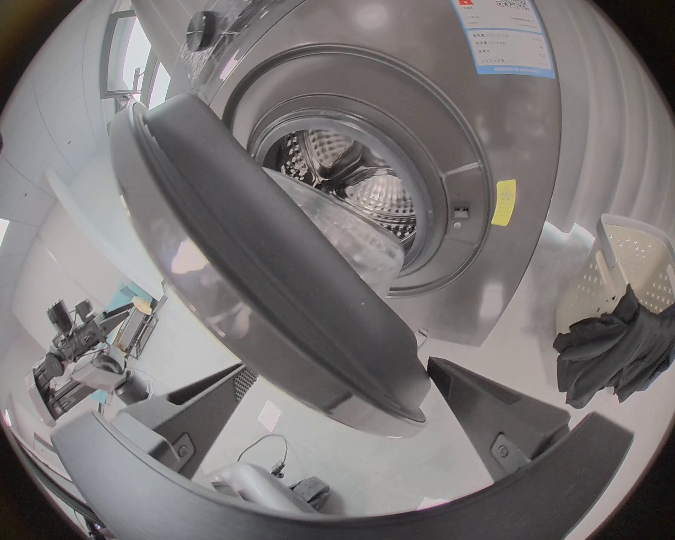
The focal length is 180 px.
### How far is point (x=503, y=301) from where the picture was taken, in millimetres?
233 millimetres

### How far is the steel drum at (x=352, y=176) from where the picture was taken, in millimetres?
531 millimetres

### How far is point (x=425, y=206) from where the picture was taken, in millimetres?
197 millimetres

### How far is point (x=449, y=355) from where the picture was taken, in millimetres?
460 millimetres

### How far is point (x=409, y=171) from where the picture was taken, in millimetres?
172 millimetres

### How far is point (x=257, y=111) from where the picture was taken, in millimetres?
176 millimetres

